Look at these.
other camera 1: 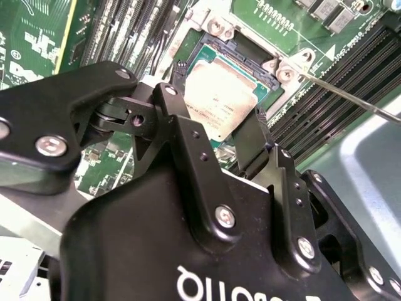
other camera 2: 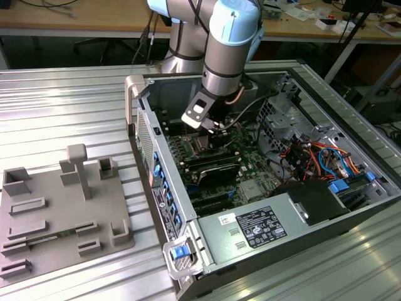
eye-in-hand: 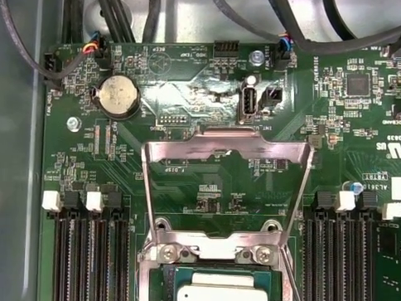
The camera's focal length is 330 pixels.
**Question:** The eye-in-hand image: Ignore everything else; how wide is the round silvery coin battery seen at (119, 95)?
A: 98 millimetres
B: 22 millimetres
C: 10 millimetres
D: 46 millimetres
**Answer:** B

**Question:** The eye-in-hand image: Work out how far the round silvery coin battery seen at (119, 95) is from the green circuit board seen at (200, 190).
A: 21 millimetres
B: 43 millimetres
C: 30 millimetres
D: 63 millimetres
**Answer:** D

